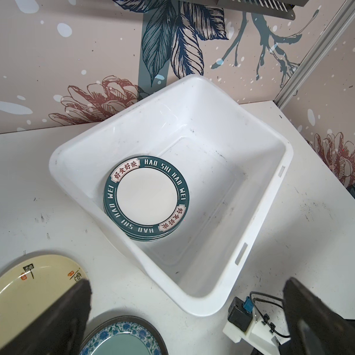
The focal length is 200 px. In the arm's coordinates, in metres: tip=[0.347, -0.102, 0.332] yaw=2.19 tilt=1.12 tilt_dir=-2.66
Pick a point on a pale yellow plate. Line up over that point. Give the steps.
Pale yellow plate: at (26, 304)
Going straight down, the gripper lands at: (135, 319)
Error right in the image ≈ -0.168 m
Error up in the image ≈ 0.019 m
Image right, in the arm's axes = (cos(yaw), sin(yaw)) = (cos(2.19), sin(2.19)) = (-0.580, 0.814)
Image up, in the arm's axes = (-sin(yaw), cos(yaw)) = (-0.814, -0.580)
Move = error right * image right + error up * image up = -0.168 * (-0.580, 0.814) + 0.019 * (-0.814, -0.580) = (0.082, -0.148) m
Goal = tip + move = (0.347, -0.102) + (0.082, -0.148) = (0.429, -0.250) m
Distance to move = sqrt(0.082^2 + (-0.148)^2) = 0.169 m
Lined up to begin with (within 0.02 m)? 0.169 >= 0.02, so no
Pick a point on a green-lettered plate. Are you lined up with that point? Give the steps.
Green-lettered plate: at (146, 198)
Going straight down, the gripper lands at: (135, 319)
Error right in the image ≈ -0.004 m
Error up in the image ≈ 0.207 m
Image right, in the arm's axes = (cos(yaw), sin(yaw)) = (cos(2.19), sin(2.19)) = (-0.580, 0.814)
Image up, in the arm's axes = (-sin(yaw), cos(yaw)) = (-0.814, -0.580)
Move = error right * image right + error up * image up = -0.004 * (-0.580, 0.814) + 0.207 * (-0.814, -0.580) = (-0.166, -0.123) m
Goal = tip + move = (0.347, -0.102) + (-0.166, -0.123) = (0.181, -0.225) m
Distance to move = sqrt((-0.166)^2 + (-0.123)^2) = 0.207 m
Lined up (within 0.02 m)? 0.207 >= 0.02, so no
